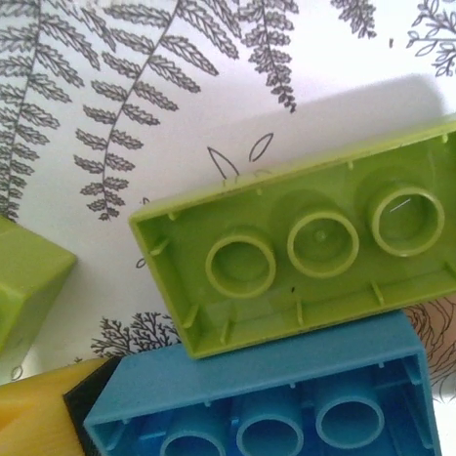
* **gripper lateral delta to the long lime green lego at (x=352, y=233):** 10 mm right
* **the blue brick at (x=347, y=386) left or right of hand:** right
